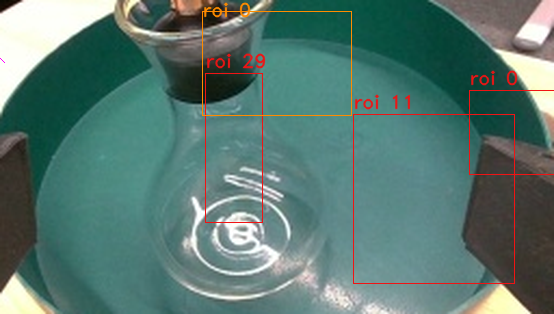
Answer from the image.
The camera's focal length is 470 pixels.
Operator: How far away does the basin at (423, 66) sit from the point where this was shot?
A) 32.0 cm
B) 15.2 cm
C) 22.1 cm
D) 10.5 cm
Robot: A) 32.0 cm
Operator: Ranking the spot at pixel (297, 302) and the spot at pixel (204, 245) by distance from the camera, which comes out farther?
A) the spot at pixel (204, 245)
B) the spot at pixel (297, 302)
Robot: B) the spot at pixel (297, 302)
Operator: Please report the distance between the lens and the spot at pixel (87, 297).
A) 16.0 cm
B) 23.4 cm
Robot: B) 23.4 cm
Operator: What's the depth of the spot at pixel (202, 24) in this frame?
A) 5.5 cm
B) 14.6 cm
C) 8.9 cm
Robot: B) 14.6 cm
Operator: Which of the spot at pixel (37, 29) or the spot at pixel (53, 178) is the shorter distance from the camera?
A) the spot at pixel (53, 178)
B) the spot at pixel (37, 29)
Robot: A) the spot at pixel (53, 178)
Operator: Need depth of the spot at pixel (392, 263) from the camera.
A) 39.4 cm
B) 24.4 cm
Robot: B) 24.4 cm
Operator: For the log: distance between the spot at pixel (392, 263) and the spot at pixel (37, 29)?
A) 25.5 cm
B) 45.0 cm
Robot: B) 45.0 cm
